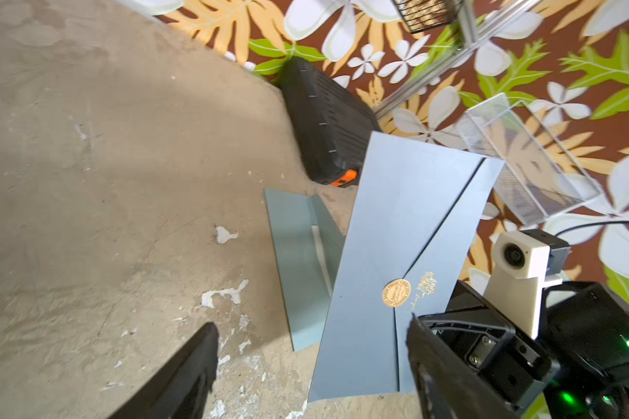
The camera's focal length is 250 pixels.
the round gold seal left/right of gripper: right
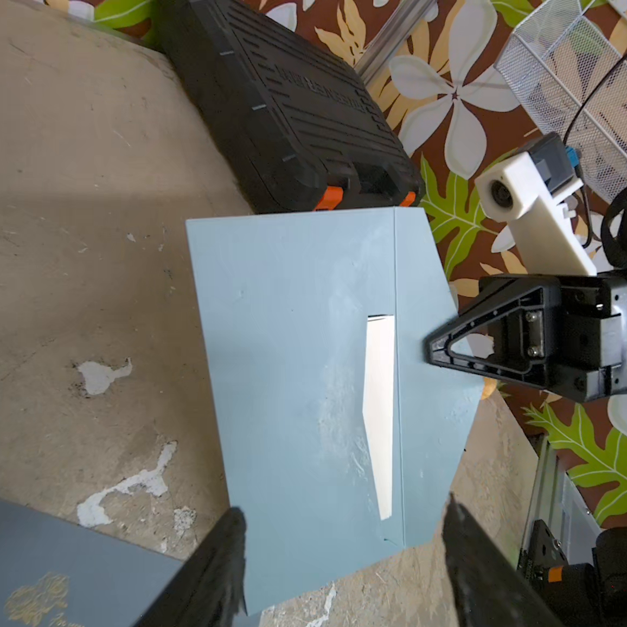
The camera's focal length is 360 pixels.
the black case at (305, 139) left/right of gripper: left
